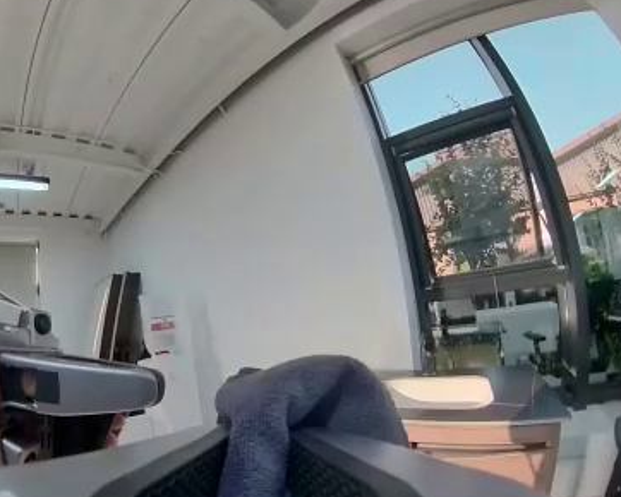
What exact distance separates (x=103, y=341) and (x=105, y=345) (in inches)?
1.72

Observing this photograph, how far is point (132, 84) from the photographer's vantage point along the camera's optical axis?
160.2 cm

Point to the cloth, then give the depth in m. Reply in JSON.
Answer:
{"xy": [271, 412], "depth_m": 0.080}

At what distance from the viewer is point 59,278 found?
2701mm

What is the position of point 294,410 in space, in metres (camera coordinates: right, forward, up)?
(-0.005, 0.085, -0.060)

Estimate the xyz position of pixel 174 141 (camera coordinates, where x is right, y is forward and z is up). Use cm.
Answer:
(-120.4, 214.0, 102.9)

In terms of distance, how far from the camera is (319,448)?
0.071m

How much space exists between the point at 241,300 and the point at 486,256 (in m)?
1.512

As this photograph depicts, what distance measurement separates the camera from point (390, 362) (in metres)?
1.139

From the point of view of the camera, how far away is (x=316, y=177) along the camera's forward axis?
4.860 feet

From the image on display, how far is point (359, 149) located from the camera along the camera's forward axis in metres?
1.358

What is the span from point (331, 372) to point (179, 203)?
8.402 ft

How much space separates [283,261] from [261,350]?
60.6 centimetres

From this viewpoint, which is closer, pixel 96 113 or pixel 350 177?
pixel 350 177

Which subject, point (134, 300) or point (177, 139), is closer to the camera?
point (177, 139)

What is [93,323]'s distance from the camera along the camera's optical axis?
2446 millimetres

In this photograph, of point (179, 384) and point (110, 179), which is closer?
point (179, 384)

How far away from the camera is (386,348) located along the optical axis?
3.807 feet
